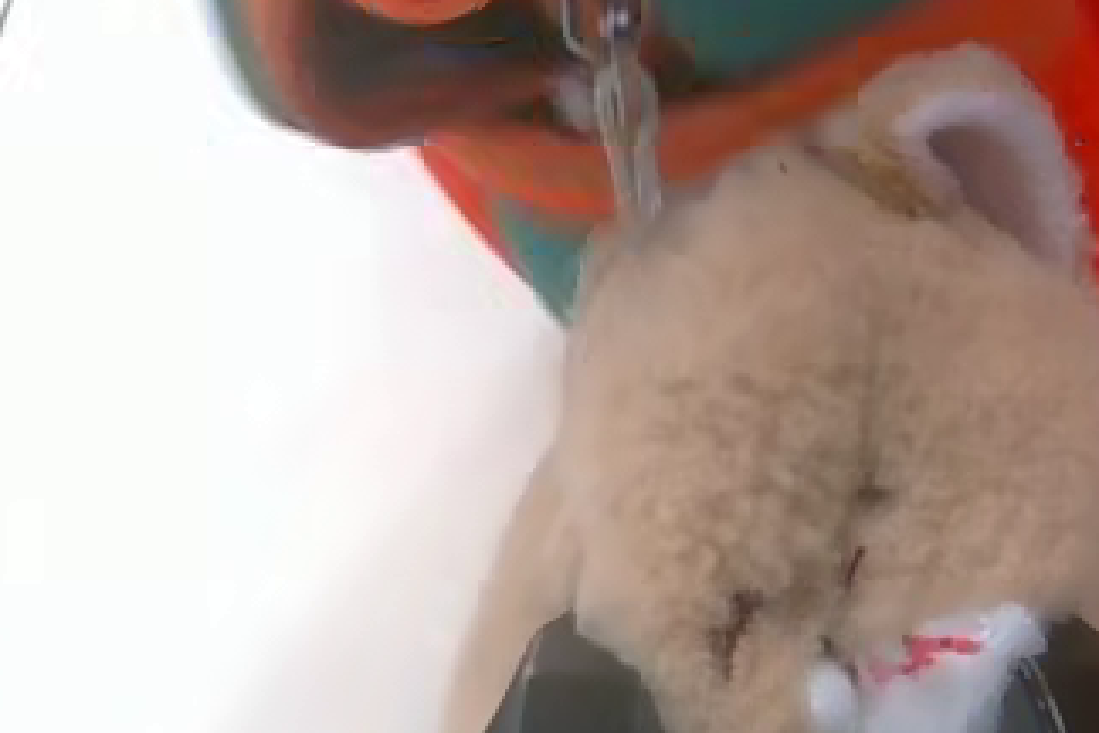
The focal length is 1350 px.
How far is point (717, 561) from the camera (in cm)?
8.0
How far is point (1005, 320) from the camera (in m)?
0.087
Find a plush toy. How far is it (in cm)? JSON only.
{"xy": [829, 565], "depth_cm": 8.2}
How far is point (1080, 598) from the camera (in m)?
0.083
